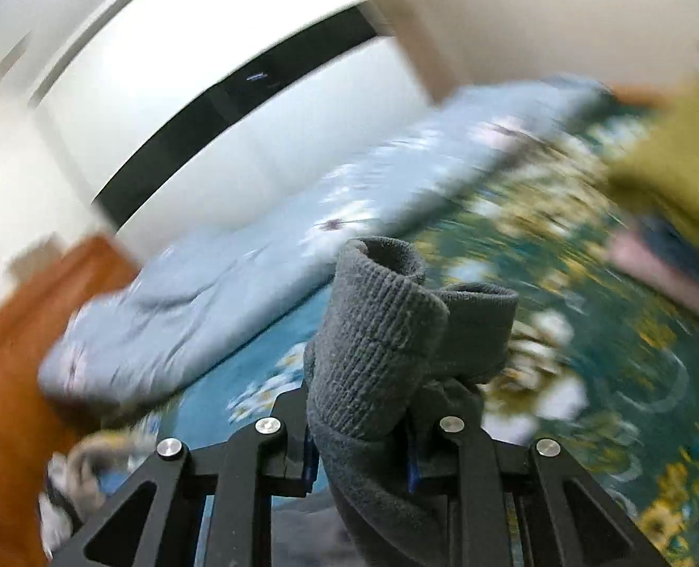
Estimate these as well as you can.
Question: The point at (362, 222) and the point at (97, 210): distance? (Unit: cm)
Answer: 193.0cm

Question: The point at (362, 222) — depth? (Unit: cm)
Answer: 68.7cm

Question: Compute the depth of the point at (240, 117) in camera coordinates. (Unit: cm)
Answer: 158.2cm

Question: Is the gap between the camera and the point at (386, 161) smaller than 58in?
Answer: yes

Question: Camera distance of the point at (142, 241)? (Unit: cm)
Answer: 174.0cm

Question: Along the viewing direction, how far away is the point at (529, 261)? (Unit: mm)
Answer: 409mm

